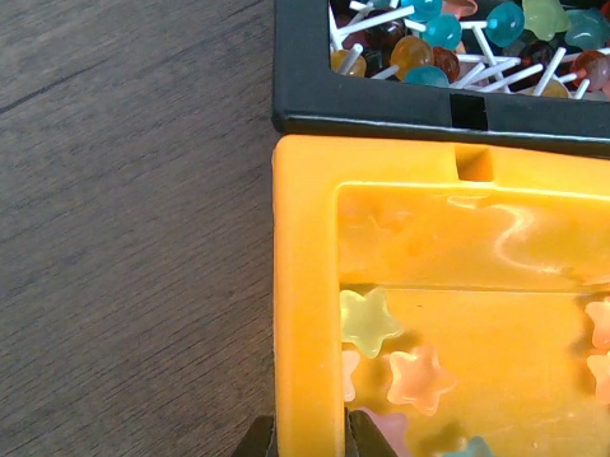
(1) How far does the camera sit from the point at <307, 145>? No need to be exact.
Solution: Around 0.08 m.
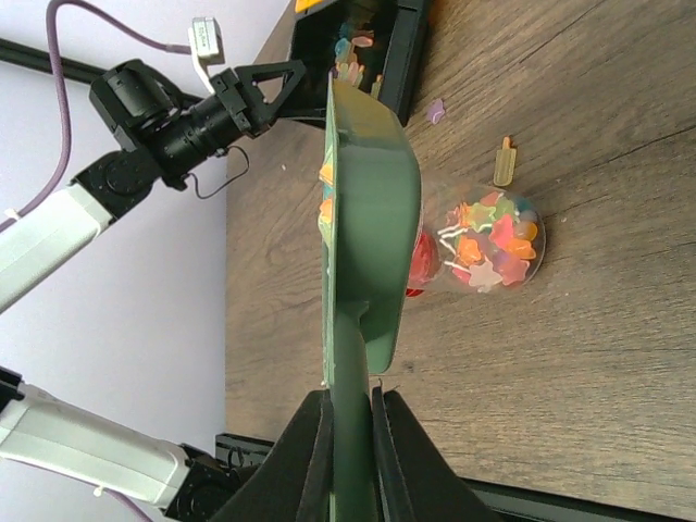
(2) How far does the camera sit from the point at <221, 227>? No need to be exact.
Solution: Around 0.94 m.
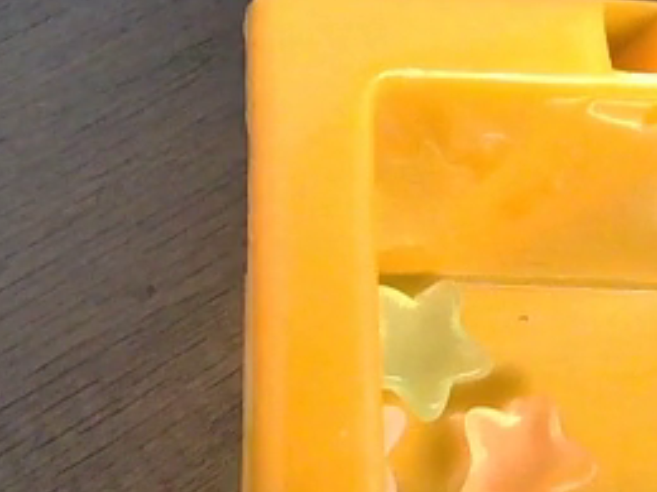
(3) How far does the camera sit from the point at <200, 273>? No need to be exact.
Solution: Around 0.15 m.
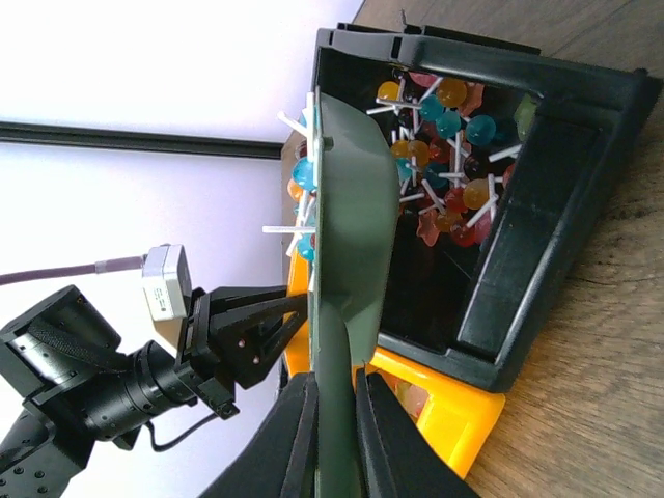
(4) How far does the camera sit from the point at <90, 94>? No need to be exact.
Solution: Around 0.62 m.
